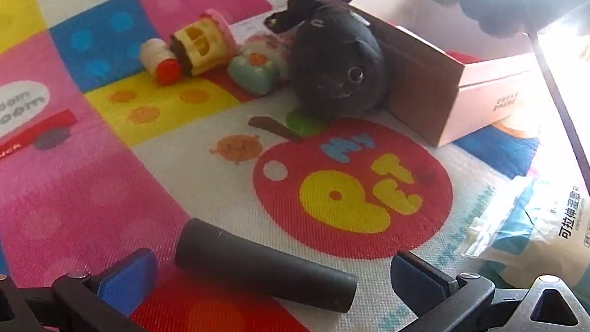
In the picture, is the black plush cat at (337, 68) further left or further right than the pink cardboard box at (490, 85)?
left
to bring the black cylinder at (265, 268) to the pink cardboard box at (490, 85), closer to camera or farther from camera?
farther
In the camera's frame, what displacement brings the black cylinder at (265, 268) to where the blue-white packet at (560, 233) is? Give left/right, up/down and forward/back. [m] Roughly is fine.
0.14 m right; 0.01 m up; 0.01 m back
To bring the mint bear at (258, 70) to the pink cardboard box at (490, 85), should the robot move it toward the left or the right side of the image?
right
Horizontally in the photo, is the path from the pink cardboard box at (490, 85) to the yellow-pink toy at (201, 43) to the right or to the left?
left
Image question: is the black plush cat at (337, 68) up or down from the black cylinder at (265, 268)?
up
